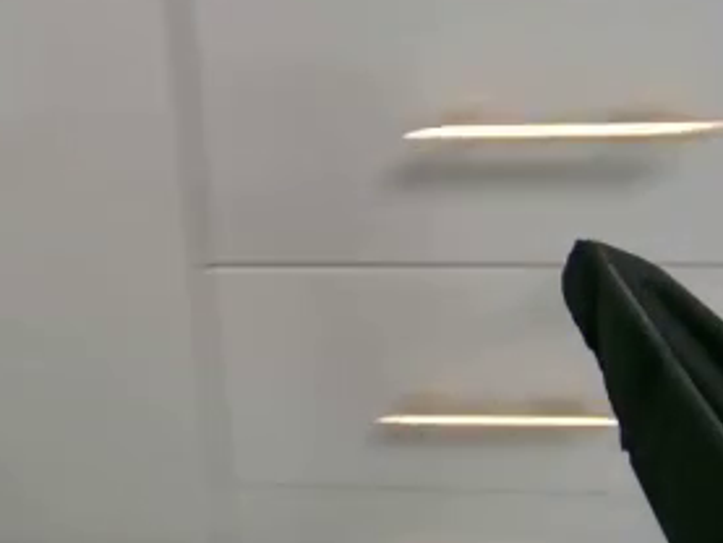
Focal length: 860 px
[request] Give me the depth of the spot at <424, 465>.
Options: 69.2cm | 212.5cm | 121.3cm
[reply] 69.2cm
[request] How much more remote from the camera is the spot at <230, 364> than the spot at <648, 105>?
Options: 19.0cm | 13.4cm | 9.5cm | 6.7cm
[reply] 9.5cm
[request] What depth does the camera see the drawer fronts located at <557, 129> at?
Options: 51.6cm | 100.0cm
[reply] 51.6cm
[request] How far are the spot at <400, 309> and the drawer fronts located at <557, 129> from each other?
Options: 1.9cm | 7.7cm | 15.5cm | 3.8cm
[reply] 15.5cm
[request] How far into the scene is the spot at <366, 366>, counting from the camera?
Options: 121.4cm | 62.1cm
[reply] 62.1cm
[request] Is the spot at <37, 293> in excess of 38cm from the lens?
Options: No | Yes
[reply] Yes
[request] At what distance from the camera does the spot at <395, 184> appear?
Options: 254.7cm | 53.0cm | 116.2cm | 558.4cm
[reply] 53.0cm
